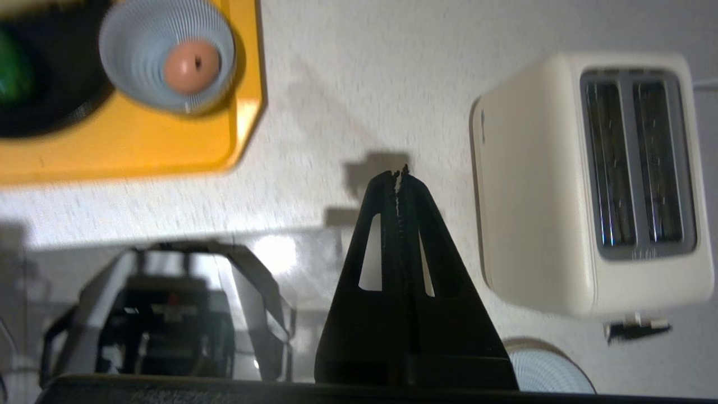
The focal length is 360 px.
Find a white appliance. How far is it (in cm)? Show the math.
Location: (597, 243)
Opposite edges: (573, 54), (604, 317)
Span in the image = √((604 - 573)² + (317 - 54)²) = 265 px
Physical span ≈ 20.1 cm
Distance from the camera = focal length × physical span / span in the image = 360 × 20.1 / 265 = 27.3 cm
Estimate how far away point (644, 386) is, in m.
0.434
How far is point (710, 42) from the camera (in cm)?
49.1
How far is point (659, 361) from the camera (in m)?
0.442
